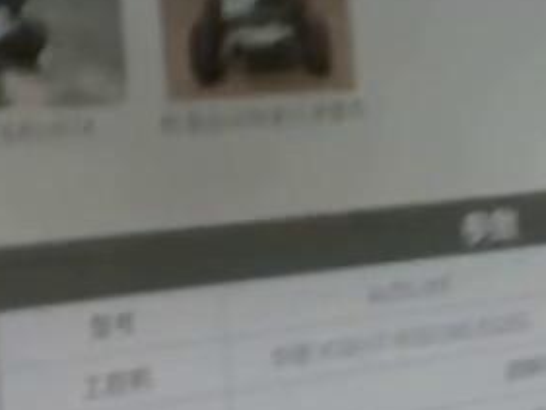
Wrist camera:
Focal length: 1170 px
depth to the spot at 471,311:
197 millimeters.
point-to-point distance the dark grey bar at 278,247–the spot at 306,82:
28 millimeters.
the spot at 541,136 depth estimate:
207 millimeters.
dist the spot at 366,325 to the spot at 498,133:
43 millimeters.
